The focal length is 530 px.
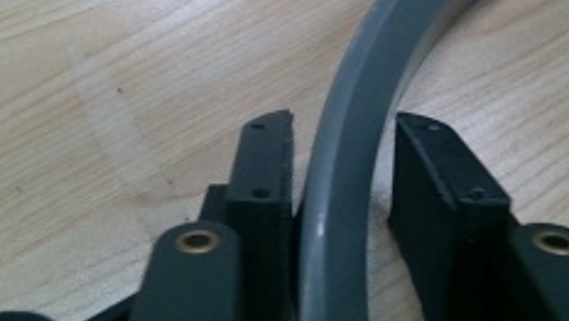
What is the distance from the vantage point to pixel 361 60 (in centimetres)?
9.7

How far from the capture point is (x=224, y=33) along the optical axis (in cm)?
13.6

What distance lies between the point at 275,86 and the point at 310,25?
0.85 inches

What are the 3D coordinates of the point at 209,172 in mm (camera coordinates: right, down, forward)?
(-16, 3, 118)

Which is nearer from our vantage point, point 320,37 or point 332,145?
point 332,145

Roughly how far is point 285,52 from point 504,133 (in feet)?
0.183

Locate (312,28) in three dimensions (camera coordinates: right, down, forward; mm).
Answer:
(7, -35, 137)

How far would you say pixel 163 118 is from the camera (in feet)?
0.407

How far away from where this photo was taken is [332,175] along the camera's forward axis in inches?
3.43

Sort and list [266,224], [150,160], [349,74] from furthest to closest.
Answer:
1. [150,160]
2. [349,74]
3. [266,224]

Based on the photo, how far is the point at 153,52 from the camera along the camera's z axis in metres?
0.133

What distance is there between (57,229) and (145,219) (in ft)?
0.059

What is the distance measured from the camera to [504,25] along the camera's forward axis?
13.7 centimetres

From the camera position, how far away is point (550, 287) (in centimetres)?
6.1

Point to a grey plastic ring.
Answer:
(366, 79)

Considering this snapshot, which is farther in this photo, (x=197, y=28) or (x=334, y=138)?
(x=197, y=28)

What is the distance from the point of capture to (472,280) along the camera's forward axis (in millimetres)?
74

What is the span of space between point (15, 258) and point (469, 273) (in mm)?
87
